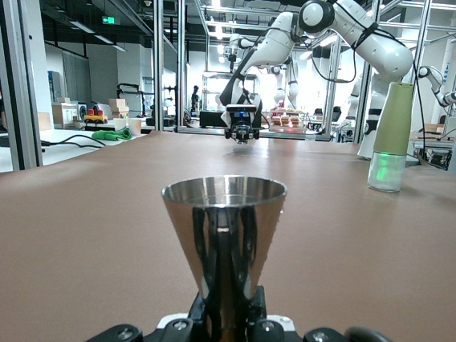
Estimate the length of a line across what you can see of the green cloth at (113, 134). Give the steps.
Real size: about 17.1 cm
Opposite edges: (91, 137), (130, 133)
Size in pixels = sqrt((130 - 91)^2 + (137 - 133)^2) = 39 px
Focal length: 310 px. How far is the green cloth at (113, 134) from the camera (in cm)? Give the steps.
Depth = focal length * real size / size in pixels = 310 * 17.1 / 39 = 135.9 cm
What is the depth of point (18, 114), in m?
0.596
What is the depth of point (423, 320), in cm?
25.1
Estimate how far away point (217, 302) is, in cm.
11.9
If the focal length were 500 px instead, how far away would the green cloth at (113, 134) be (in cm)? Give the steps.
Depth = focal length * real size / size in pixels = 500 * 17.1 / 39 = 219.2 cm
